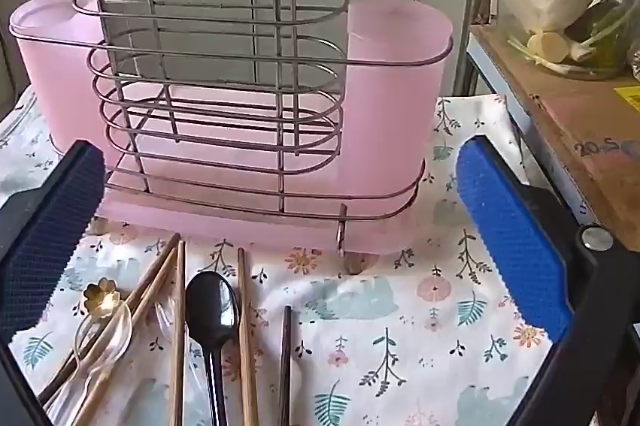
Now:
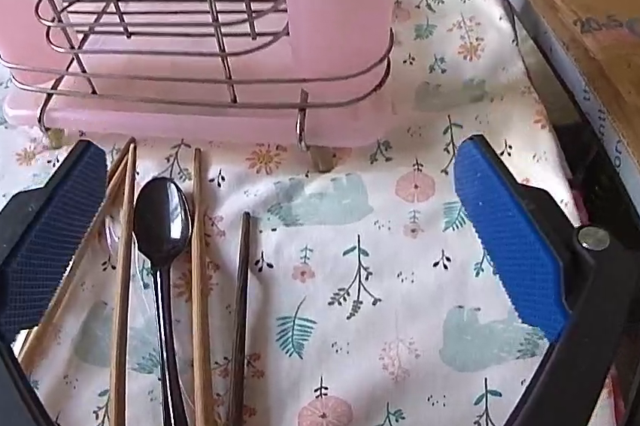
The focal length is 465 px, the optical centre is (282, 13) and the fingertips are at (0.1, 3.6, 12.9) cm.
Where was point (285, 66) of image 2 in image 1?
[330, 184]
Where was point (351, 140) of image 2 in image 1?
[379, 248]
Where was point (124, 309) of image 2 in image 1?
[180, 389]
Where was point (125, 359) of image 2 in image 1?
out of view
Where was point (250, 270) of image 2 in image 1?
[291, 356]
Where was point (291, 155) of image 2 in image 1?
[326, 259]
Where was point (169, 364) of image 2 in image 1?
out of view
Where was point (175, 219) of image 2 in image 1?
[226, 310]
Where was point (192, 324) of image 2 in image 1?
[241, 401]
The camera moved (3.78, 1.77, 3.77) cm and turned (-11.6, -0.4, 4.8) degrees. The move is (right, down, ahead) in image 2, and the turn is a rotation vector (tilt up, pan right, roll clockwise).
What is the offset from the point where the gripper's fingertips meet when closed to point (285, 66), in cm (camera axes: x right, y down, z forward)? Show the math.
In image 1: (330, 184)
Lens distortion: too large to triangulate
Estimated depth ≈ 26.3 cm
Right of the camera = (x - centre x) · depth / focal length = (285 - 282) · 26.3 / 465 = 0.2 cm
Down from the camera = (y - centre y) · depth / focal length = (66 - 13) · 26.3 / 465 = 3.0 cm
From the fingertips = (right, down, depth) - fingertips = (0.2, 3.0, 26.3) - (0.1, 3.6, 12.9) = (0.1, -0.6, 13.4) cm
Between the fingers? no
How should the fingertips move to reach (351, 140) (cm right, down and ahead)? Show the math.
In image 1: (379, 248)
Lens distortion: too large to triangulate
Estimated depth ≈ 24.8 cm
Right of the camera ≈ 3.8 cm
Down from the camera ≈ 7.0 cm
From the fingertips = (right, down, depth) - fingertips = (3.8, 7.0, 24.8) - (0.1, 3.6, 12.9) = (3.7, 3.4, 11.9) cm
Between the fingers? no
